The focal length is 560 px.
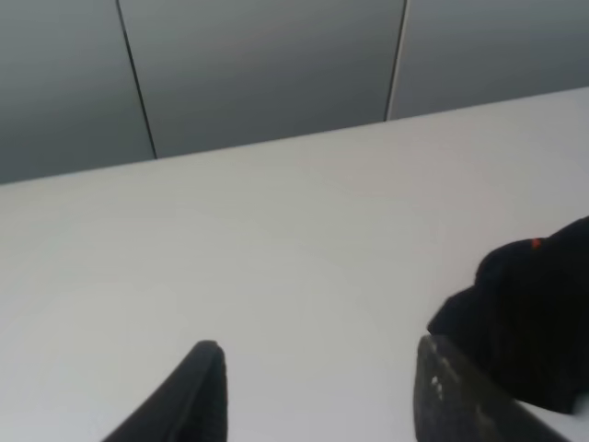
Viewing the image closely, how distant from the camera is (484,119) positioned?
2.600 ft

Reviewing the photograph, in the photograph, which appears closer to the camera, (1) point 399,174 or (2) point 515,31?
(1) point 399,174

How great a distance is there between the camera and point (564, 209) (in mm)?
679

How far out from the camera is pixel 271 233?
2.123 ft

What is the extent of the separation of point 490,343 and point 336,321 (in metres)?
0.148

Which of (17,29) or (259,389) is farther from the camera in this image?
(17,29)

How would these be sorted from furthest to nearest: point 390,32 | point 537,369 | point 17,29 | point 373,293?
point 390,32
point 17,29
point 373,293
point 537,369

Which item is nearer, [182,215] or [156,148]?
[182,215]

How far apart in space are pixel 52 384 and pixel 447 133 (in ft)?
1.862

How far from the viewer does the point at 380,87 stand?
2.932 ft

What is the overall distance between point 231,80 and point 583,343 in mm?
569

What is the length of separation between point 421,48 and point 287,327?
1.727 feet

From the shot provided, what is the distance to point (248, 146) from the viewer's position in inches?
29.60

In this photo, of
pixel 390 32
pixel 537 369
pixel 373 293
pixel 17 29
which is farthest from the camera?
pixel 390 32

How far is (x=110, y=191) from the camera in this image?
0.692m

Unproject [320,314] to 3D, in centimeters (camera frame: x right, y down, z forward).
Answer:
(2.8, 9.8, 57.8)

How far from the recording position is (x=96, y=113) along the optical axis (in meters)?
0.801

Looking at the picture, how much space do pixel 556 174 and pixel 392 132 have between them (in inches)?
8.44

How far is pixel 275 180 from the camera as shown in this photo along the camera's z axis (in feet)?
2.309

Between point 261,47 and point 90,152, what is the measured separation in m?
0.295

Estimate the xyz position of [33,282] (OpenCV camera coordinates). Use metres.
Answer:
(-0.276, 0.067, 0.601)

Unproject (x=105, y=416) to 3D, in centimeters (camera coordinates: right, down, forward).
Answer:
(-16.8, 17.6, 50.5)

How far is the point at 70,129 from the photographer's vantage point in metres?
0.801
